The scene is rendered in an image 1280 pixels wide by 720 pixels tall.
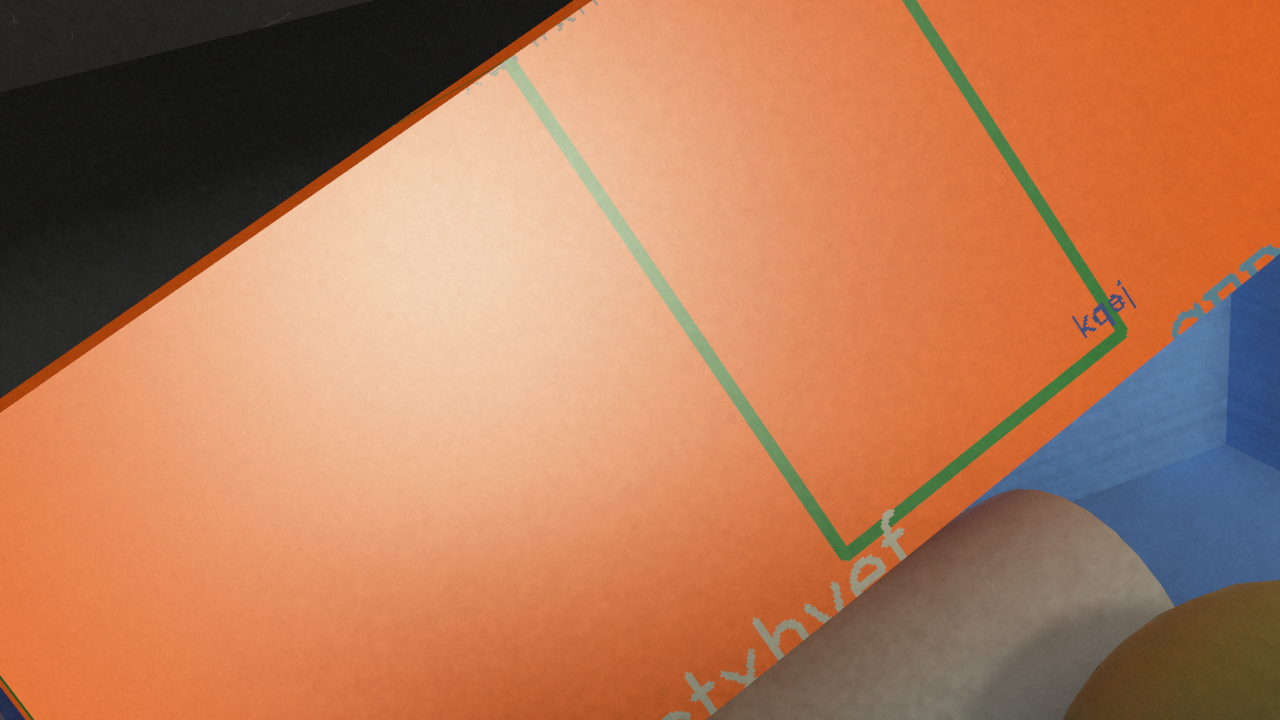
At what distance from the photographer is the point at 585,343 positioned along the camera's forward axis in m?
0.281

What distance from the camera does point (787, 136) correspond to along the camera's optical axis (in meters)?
0.289

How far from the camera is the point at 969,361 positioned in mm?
296

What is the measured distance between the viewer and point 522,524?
278 mm

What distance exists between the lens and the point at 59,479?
26.2cm

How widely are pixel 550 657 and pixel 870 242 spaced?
0.067 metres

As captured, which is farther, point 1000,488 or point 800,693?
point 1000,488

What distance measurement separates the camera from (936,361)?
29.5 centimetres

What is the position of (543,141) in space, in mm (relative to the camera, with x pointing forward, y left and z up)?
(279, 12, 27)

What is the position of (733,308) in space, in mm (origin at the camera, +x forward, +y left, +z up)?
(286, -12, 6)

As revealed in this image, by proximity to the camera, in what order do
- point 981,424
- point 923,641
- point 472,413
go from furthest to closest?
1. point 923,641
2. point 981,424
3. point 472,413

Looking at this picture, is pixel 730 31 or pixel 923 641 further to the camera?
pixel 923 641

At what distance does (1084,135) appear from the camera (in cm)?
30.2

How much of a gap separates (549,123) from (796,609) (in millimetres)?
69

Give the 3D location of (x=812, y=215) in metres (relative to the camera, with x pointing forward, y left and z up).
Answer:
(0.290, -0.022, 0.018)

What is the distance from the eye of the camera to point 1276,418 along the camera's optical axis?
1.576 feet

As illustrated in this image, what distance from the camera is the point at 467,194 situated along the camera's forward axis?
0.276 metres

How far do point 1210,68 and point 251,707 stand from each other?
5.97 inches

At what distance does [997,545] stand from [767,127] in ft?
0.269

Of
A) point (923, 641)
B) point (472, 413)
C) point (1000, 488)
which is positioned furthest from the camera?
point (1000, 488)

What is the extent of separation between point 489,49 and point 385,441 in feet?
1.842

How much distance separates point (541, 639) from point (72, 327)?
36.6cm
